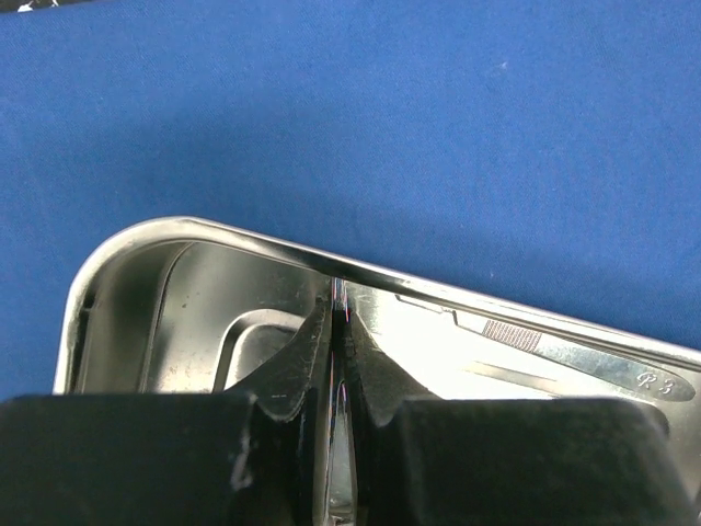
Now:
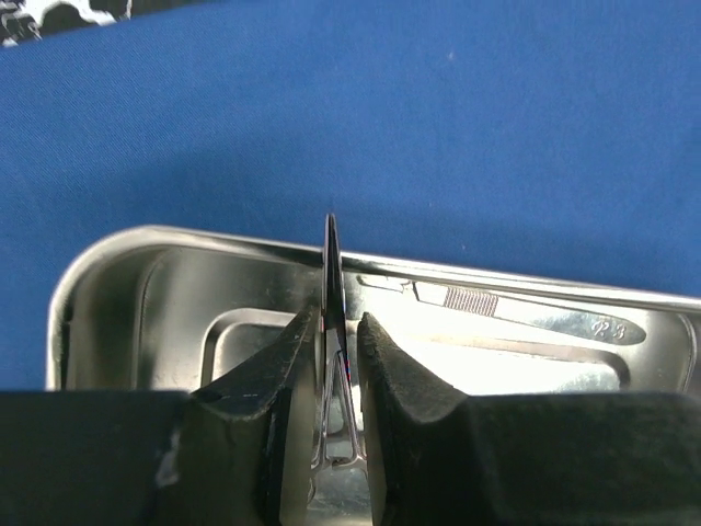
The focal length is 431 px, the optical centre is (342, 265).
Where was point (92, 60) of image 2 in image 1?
[111, 35]
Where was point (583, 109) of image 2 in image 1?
[643, 136]
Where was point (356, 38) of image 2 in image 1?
[400, 36]
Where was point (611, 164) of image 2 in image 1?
[667, 201]
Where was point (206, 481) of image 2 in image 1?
on the gripper
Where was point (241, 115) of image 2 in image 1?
[266, 110]
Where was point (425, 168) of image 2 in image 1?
[461, 185]
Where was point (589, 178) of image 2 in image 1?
[640, 213]
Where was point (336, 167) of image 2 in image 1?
[364, 175]
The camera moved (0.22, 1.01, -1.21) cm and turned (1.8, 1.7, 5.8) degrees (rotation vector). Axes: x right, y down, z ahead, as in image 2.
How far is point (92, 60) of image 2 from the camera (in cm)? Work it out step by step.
Match in image 1: (111, 35)
Lens distortion: small
With the camera's turn undone = (111, 35) rotated by (-1.8, -1.7, -5.8) degrees = (76, 73)
Parallax in x = 76 - 92 = -16 px
Pixels from centre = 76 - 342 = -266 px
Depth = (focal length * move right - pixels from centre * move ahead) / parallax = (431 * 0.22 - (-266) * (-1.21)) / (-16) = (94.82 - 321.86) / (-16) = -227.04 / (-16) = 14.2 cm
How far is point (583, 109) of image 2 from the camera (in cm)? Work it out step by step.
Match in image 1: (643, 136)
Lens distortion: small
With the camera's turn undone = (643, 136) rotated by (-1.8, -1.7, -5.8) degrees = (608, 125)
Parallax in x = 608 - 583 = 25 px
Pixels from centre = 608 - 342 = 266 px
Depth = (focal length * move right - pixels from centre * move ahead) / parallax = (431 * 0.22 - 266 * (-1.21)) / 25 = (94.82 - (-321.86)) / 25 = 416.68 / 25 = 16.7 cm
